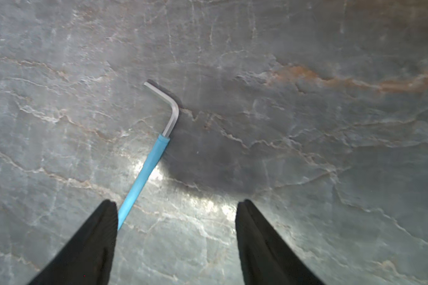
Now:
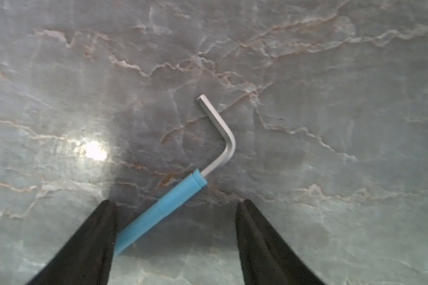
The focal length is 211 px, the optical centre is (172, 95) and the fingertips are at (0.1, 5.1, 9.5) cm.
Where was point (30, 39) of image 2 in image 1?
[168, 113]
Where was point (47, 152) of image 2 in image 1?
[169, 190]
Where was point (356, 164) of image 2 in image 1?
out of view
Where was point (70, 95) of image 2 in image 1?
[190, 153]
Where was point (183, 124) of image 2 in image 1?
[271, 187]
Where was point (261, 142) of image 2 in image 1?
[338, 213]
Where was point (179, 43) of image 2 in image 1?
[274, 127]
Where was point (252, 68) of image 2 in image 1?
[333, 153]
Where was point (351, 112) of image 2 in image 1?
out of view
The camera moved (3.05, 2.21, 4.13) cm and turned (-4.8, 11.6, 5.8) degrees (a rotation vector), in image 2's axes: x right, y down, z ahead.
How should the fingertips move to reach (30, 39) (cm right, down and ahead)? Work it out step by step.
In image 1: (168, 113)
Lens distortion: small
Corrected for the turn = (168, 113) rotated by (4.8, -11.6, -5.8) degrees = (126, 98)
Parallax in x = 126 - 30 = 96 px
Pixels from centre = 126 - 172 = -46 px
Depth = (focal length * move right - pixels from centre * move ahead) / parallax = (211 * 3.05 - (-46) * 4.13) / 96 = (643.55 - (-189.98)) / 96 = 833.53 / 96 = 8.7 cm
Right of the camera = (x - centre x) * depth / focal length = (30 - 172) * 8.7 / 211 = -5.9 cm
Down from the camera = (y - centre y) * depth / focal length = (39 - 95) * 8.7 / 211 = -2.3 cm
From the fingertips = (right, down, depth) - fingertips = (-5.9, -2.3, 8.7) - (0.1, 5.1, 9.5) = (-6.0, -7.4, -0.8) cm
Would the fingertips close on that exact spot? no
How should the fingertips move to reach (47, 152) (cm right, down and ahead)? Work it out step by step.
In image 1: (169, 190)
Lens distortion: small
Corrected for the turn = (169, 190) rotated by (4.8, -11.6, -5.8) degrees = (135, 173)
Parallax in x = 135 - 47 = 88 px
Pixels from centre = 135 - 172 = -37 px
Depth = (focal length * move right - pixels from centre * move ahead) / parallax = (211 * 3.05 - (-37) * 4.13) / 88 = (643.55 - (-152.81)) / 88 = 796.36 / 88 = 9.0 cm
Right of the camera ~ -5.4 cm
Down from the camera ~ 2.3 cm
From the fingertips = (right, down, depth) - fingertips = (-5.4, 2.3, 9.0) - (0.1, 5.1, 9.5) = (-5.5, -2.8, -0.5) cm
Would the fingertips close on that exact spot? no
